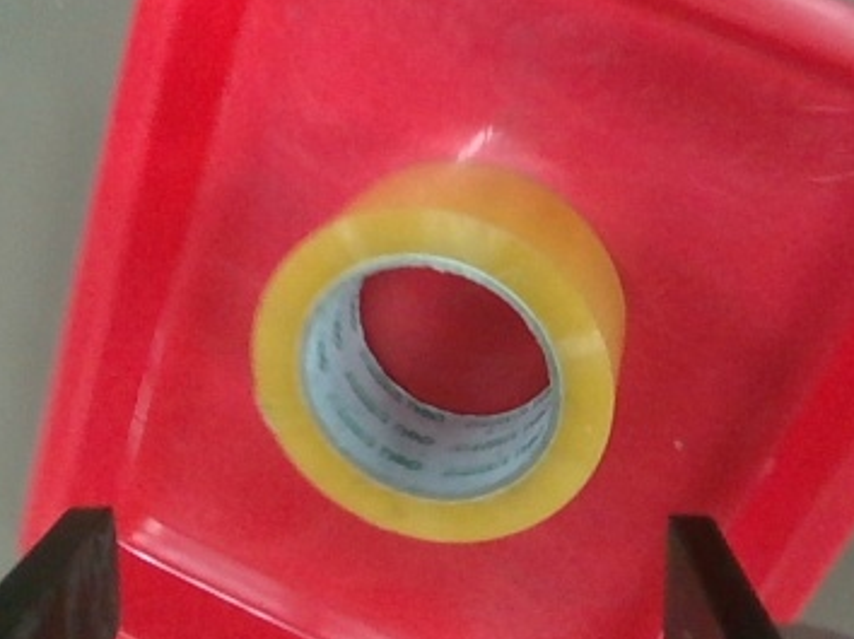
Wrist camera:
Q: The tape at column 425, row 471 — how far ahead of the fingertips along the approach axis, in inches? Use a full sentence.
A: To be level with the tape, the gripper must still advance 5.3 inches.
